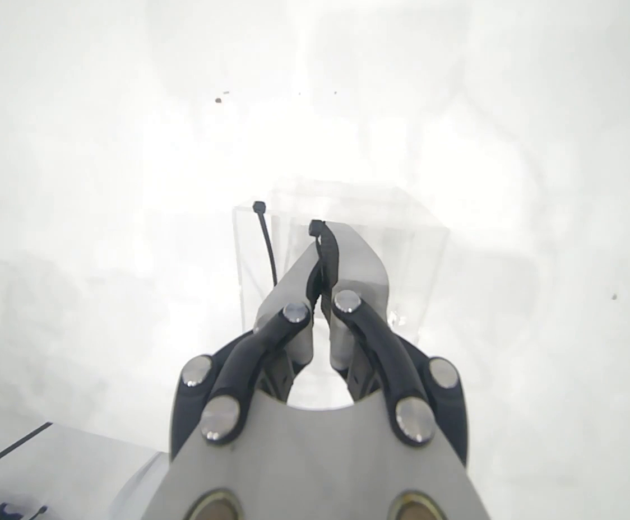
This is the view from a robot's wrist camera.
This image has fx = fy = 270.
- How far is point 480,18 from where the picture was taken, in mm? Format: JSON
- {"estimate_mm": 91}
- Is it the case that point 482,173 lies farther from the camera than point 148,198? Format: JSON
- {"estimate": false}
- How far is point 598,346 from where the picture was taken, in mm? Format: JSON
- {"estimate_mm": 149}
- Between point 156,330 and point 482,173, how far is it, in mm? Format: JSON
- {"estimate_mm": 256}
